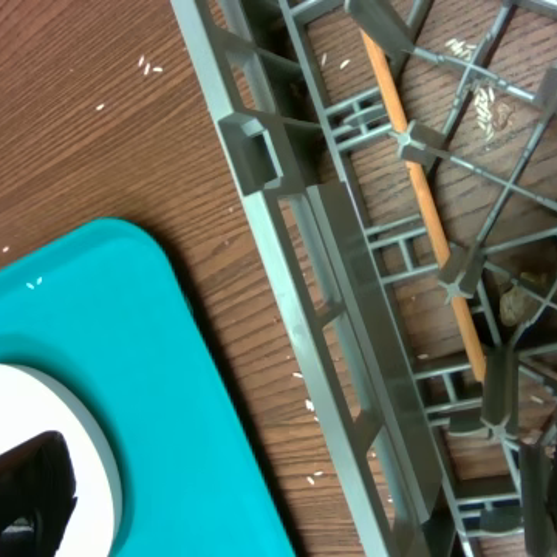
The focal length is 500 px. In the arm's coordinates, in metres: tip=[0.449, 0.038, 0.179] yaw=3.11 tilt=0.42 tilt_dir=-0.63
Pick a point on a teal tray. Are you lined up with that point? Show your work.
Teal tray: pixel (99, 327)
Going straight down, the gripper lands at: (432, 279)
Gap right in the image ≈ -0.230 m
Gap up in the image ≈ -0.053 m
Image right, in the arm's axes = (cos(yaw), sin(yaw)) = (cos(3.11), sin(3.11)) = (-1.000, 0.032)
Image up, in the arm's axes = (-sin(yaw), cos(yaw)) = (-0.032, -1.000)
Move = gap right · image right + gap up · image up = -0.230 · (-1.000, 0.032) + (-0.053) · (-0.032, -1.000) = (0.232, 0.046) m
Target = tip + move = (0.449, 0.038) + (0.232, 0.046) = (0.681, 0.084) m
Length of the move = √(0.232² + 0.046²) = 0.237 m
Lined up (within 0.02 m)? 0.237 ≥ 0.02, so no
